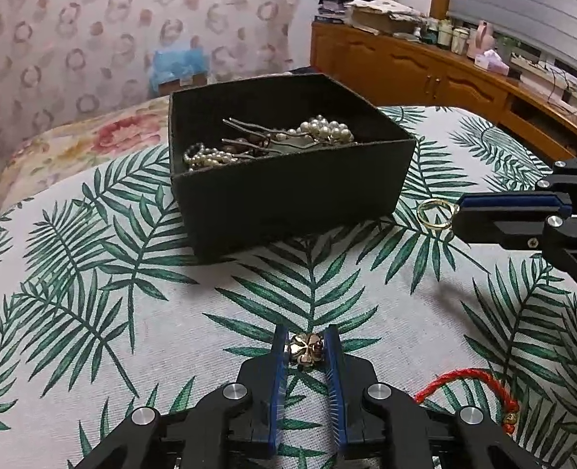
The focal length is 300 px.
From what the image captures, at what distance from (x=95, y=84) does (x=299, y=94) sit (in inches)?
75.70

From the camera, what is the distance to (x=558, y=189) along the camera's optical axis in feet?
0.335

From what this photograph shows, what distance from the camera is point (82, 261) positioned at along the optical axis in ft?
0.523

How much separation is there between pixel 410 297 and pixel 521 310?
0.255ft

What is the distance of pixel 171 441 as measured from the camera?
0.059 m

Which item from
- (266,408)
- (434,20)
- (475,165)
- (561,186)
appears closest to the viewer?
(266,408)

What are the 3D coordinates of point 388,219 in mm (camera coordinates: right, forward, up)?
(65, 187, 10)

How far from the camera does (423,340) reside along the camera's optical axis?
0.422ft

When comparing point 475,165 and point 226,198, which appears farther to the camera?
point 475,165

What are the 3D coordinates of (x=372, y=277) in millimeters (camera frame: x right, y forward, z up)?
(45, 155, -23)

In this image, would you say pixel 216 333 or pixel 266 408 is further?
pixel 216 333

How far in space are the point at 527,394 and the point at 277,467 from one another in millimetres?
129

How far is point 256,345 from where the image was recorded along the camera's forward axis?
128 millimetres

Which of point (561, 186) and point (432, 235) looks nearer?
point (561, 186)

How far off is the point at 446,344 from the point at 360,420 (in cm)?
8.4

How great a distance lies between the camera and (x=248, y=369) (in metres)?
0.092

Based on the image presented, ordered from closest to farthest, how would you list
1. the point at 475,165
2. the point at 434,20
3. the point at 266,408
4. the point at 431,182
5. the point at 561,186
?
the point at 266,408 → the point at 561,186 → the point at 431,182 → the point at 475,165 → the point at 434,20

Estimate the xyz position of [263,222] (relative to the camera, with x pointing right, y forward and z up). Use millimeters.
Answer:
(-13, 155, 6)

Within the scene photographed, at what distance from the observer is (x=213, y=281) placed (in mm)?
152

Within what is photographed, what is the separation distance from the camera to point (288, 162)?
134 mm

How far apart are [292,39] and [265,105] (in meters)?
2.109

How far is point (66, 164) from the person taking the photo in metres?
0.795

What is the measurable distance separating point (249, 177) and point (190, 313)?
7.1cm
